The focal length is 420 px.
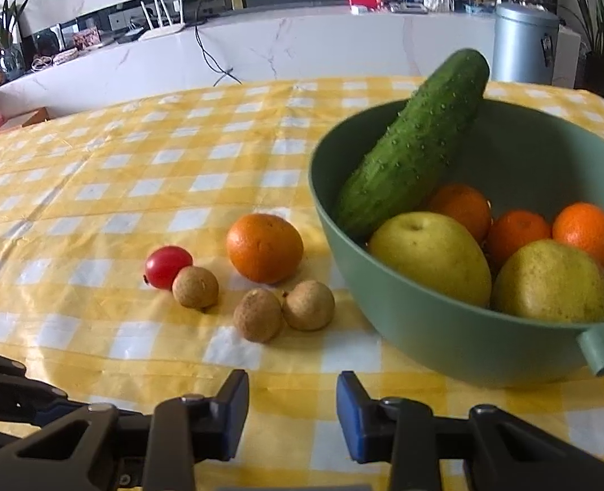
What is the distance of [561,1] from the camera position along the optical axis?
4.807 feet

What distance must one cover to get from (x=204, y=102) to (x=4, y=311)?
0.364m

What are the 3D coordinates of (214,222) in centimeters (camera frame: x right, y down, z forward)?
(-6.5, -1.7, 30.9)

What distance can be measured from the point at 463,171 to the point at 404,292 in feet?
0.566

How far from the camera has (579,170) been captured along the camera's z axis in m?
0.230

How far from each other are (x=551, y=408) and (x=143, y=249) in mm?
282

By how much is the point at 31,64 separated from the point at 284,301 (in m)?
2.406

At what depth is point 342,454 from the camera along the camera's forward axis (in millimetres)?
171

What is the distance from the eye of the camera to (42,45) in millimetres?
1843

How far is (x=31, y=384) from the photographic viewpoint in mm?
147

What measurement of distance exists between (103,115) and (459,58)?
507 mm

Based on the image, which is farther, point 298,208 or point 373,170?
point 298,208

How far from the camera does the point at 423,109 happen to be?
0.218m

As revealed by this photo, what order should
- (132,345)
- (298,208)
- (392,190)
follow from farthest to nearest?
1. (298,208)
2. (132,345)
3. (392,190)

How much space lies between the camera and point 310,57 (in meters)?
1.613

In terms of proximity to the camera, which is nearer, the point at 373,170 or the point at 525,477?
the point at 525,477

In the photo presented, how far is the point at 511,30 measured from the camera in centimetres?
124.4

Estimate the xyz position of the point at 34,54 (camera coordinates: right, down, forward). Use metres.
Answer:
(-1.473, -1.104, 1.840)

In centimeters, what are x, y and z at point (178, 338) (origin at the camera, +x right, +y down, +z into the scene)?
(-7.0, 5.2, 23.1)

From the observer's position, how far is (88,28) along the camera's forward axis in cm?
178.3

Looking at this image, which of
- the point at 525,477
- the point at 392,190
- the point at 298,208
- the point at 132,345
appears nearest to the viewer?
the point at 525,477

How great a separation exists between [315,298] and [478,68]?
17.5 cm

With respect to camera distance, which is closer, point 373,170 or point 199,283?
point 373,170
